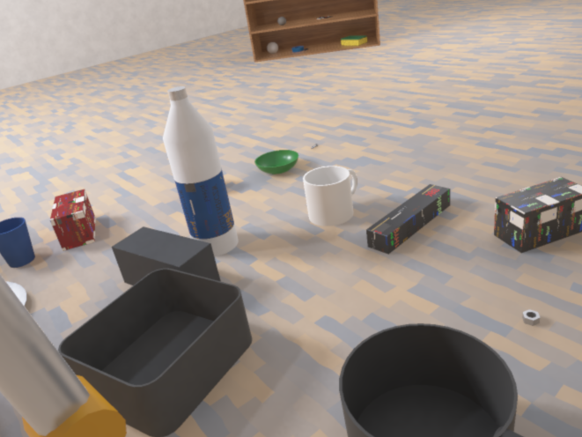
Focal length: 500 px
What is the range offset of the box at (163, 254) behind the pot at (435, 406) (centimetres)?
=> 25.1 cm
Roughly how much farther back than the spot at (519, 274) is the spot at (418, 207) (centimetres)?
=> 15.2 cm
Which has more distance from the camera: the spot at (225, 270) or the bin at (155, 342)?
=> the spot at (225, 270)
From this vantage point, how far off is the spot at (199, 145) (centimetres)?
=> 85.8 cm
which of the spot at (260, 144) and the spot at (485, 249) does the camera see from farther away
=> the spot at (260, 144)
What is the distance between the camera and the spot at (515, 77) (centimetres)?
=> 167.2 cm
Can you estimate how far the bin at (155, 342) is from the spot at (225, 270) (centimetres)?
=> 19.6 cm
